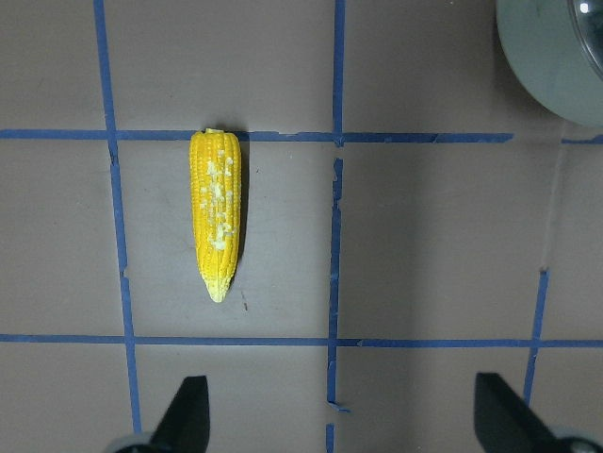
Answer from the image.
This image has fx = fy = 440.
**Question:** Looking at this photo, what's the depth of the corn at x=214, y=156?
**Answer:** 0.423 m

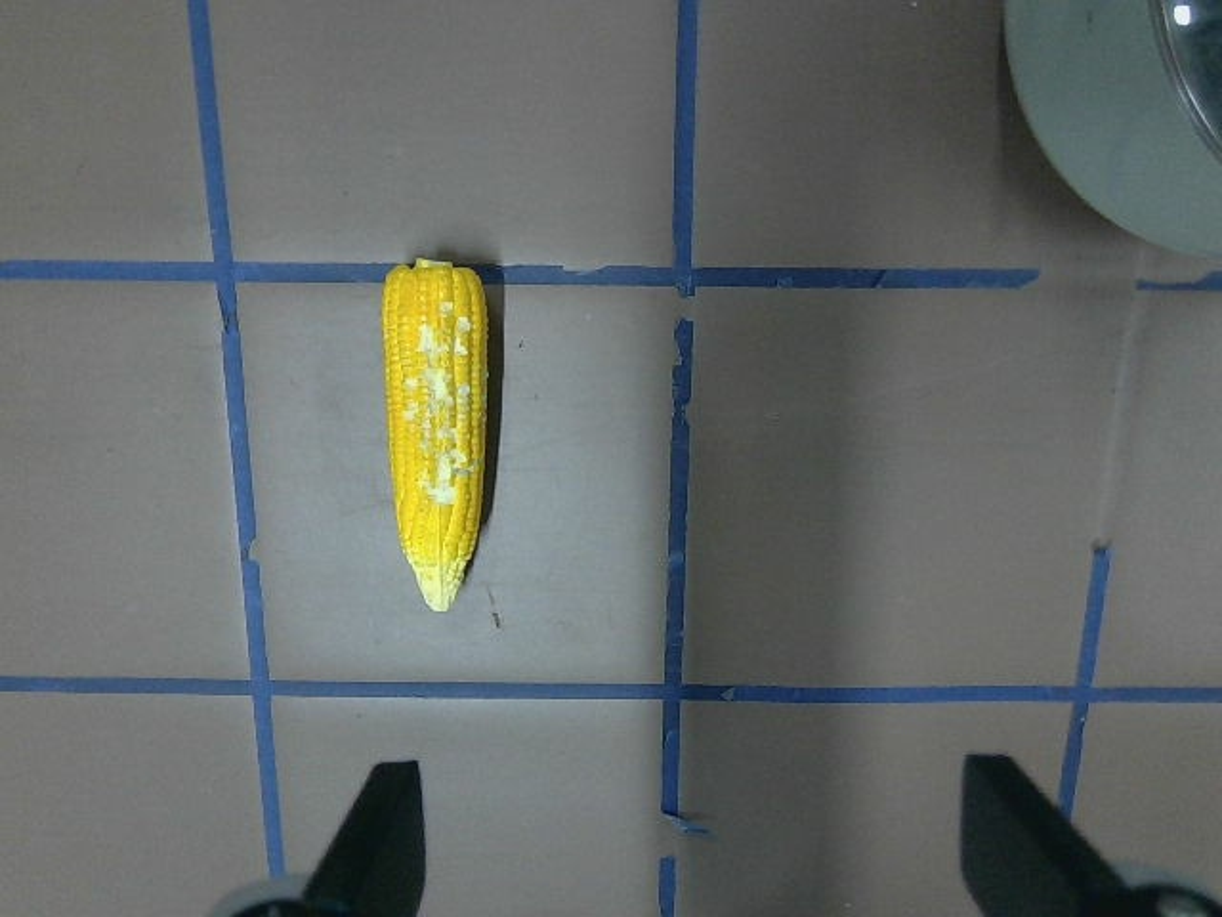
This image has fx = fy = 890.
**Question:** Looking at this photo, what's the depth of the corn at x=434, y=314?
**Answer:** 0.422 m

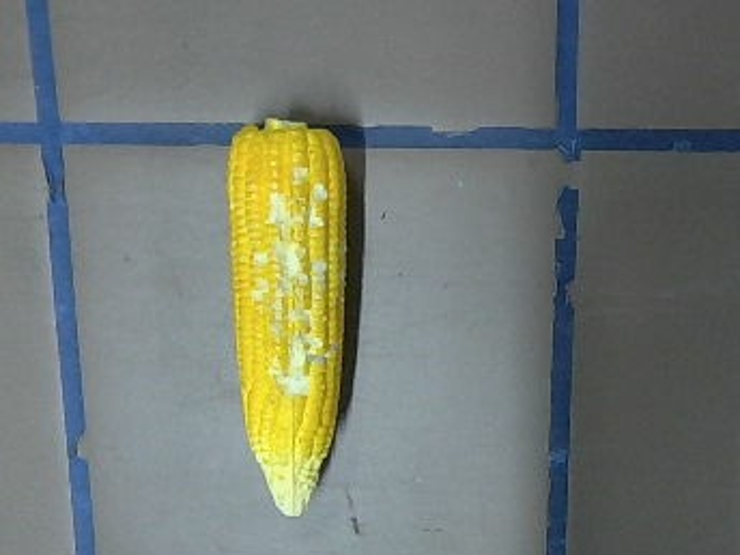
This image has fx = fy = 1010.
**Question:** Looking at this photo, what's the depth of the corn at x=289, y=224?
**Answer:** 0.425 m

